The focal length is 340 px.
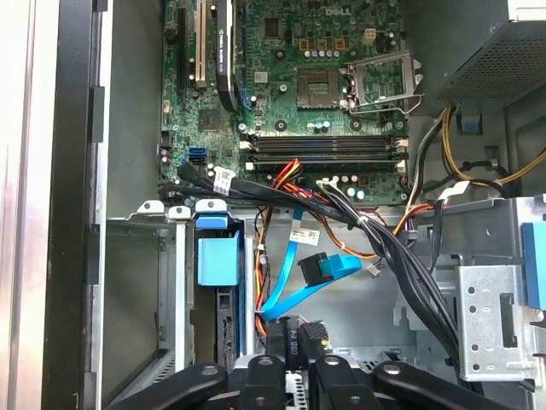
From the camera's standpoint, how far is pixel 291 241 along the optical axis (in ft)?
0.96

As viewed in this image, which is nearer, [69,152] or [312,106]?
[69,152]

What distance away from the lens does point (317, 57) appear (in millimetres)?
345

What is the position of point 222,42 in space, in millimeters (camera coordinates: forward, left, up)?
(275, 40, 136)

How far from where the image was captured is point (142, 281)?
0.30m

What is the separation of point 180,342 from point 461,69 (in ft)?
0.90

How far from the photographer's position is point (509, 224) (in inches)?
7.56

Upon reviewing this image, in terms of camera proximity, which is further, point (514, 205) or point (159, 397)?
point (514, 205)

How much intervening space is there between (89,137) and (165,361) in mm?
191

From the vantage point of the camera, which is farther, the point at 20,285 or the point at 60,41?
the point at 20,285

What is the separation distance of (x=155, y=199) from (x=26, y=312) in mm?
187

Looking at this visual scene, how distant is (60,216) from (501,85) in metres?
0.34

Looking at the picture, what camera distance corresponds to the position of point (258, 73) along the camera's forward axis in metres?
0.34

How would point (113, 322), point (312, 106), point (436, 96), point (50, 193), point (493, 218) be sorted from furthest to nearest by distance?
point (312, 106) > point (436, 96) > point (113, 322) > point (493, 218) > point (50, 193)

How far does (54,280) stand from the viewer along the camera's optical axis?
17.1 cm

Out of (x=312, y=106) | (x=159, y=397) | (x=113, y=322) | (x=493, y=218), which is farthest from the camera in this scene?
(x=312, y=106)

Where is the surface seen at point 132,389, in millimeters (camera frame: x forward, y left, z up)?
(226, 93, -122)

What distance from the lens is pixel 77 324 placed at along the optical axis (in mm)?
170

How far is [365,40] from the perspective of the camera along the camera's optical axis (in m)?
0.34

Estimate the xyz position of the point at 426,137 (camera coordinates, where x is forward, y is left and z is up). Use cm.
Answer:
(33.0, -15.2, 6.9)

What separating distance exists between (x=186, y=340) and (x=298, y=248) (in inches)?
6.95

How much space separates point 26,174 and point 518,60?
462mm

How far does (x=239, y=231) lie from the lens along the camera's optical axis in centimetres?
20.3
